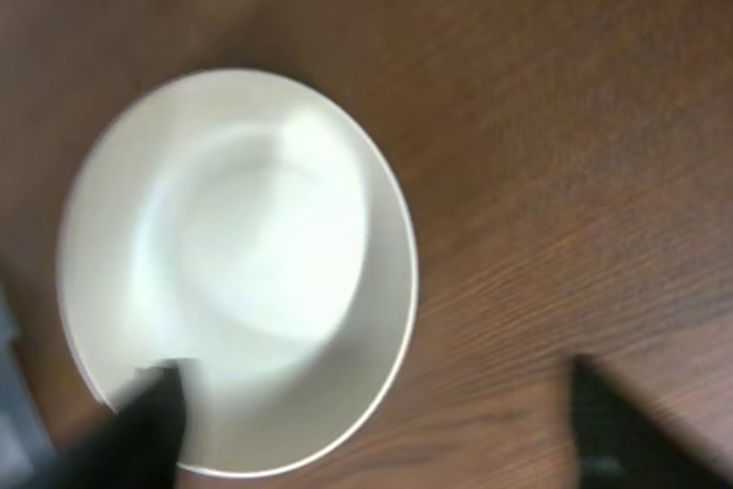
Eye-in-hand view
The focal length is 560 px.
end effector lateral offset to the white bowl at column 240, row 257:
Left by 0.074 metres
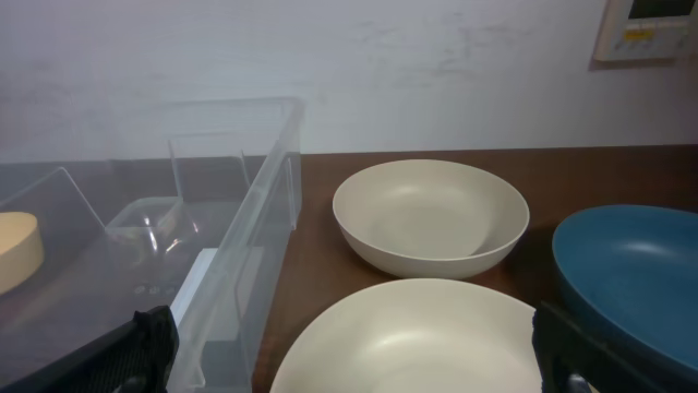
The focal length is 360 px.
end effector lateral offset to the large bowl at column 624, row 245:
Right by 0.277 metres
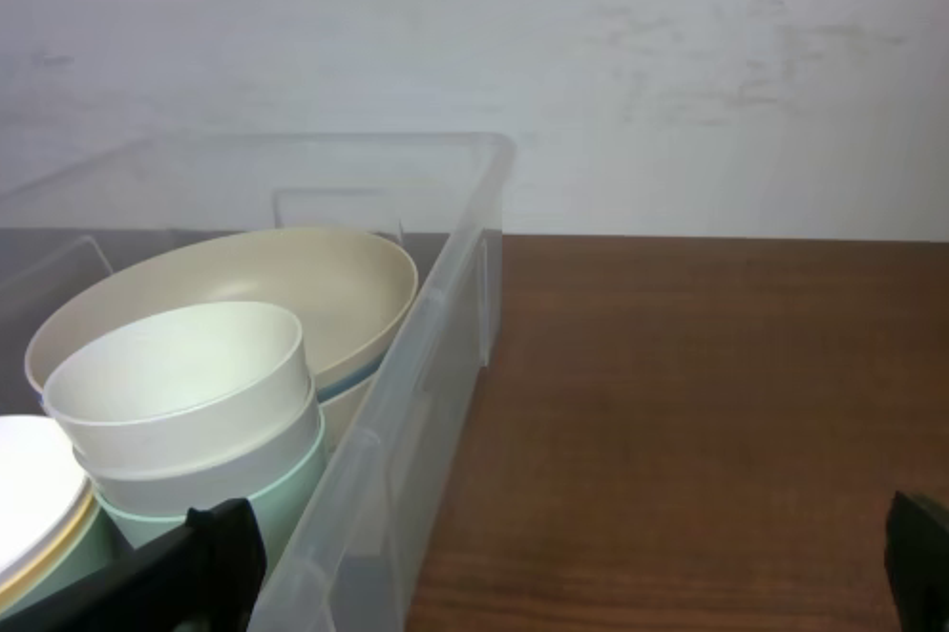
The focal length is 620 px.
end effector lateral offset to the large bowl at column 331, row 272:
Left by 0.159 metres
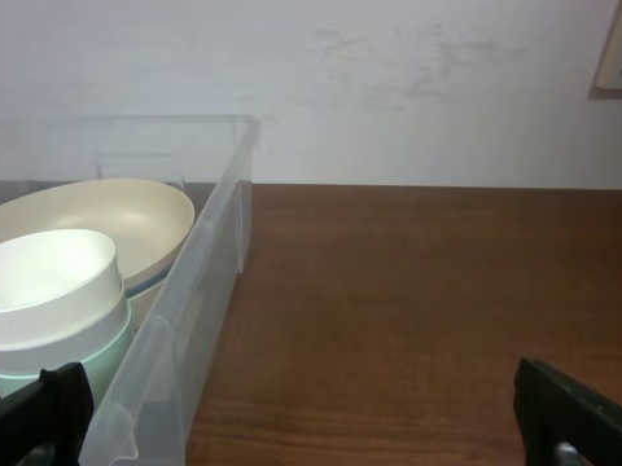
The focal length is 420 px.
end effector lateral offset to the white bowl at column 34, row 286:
Left by 0.163 metres
